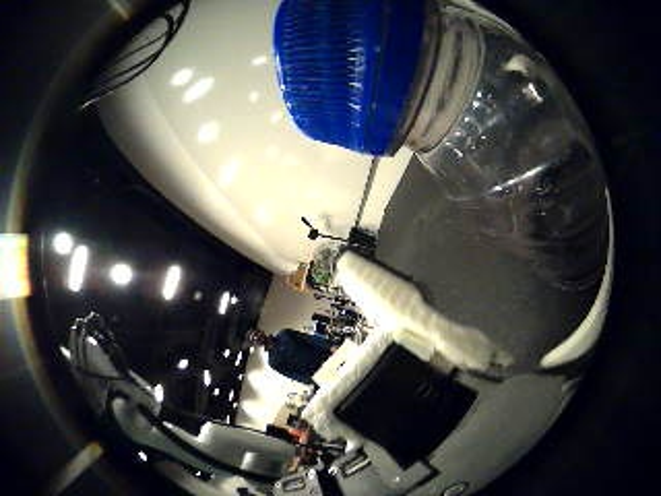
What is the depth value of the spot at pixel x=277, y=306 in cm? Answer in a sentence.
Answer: The estimated depth of the spot at pixel x=277, y=306 from the camera is 619.7 centimetres.
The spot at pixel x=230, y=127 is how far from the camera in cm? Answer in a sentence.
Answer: The spot at pixel x=230, y=127 appears at a camera distance of 60.9 centimetres.
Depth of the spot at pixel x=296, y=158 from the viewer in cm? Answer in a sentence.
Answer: Relative to the camera, the spot at pixel x=296, y=158 sits at a depth of 75.6 centimetres.
